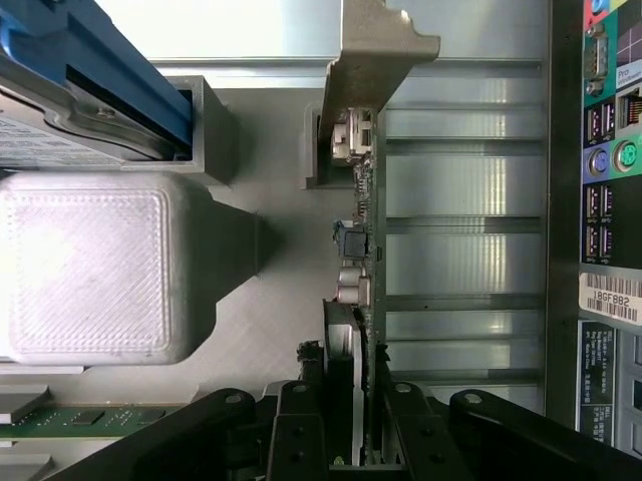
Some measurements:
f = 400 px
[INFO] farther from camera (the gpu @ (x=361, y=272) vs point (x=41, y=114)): The gpu @ (x=361, y=272)
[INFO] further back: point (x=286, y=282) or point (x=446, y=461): Point (x=286, y=282)
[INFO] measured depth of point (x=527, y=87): 197 mm
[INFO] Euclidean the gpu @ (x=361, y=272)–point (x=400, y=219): 67 mm
